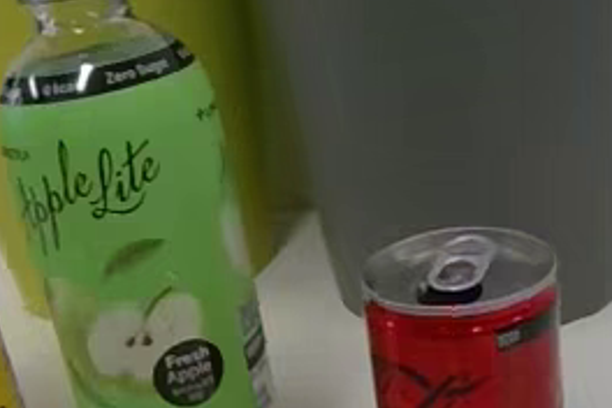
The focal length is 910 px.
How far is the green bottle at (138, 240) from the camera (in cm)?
25.5
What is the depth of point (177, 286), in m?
0.255
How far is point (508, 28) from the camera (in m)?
0.353
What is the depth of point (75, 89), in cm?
23.5
